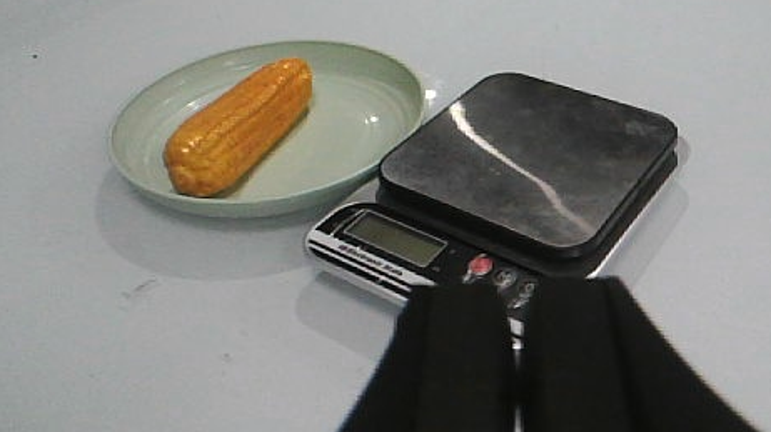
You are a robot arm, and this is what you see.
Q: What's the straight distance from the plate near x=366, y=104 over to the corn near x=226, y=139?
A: 4.5 in
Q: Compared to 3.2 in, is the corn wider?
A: no
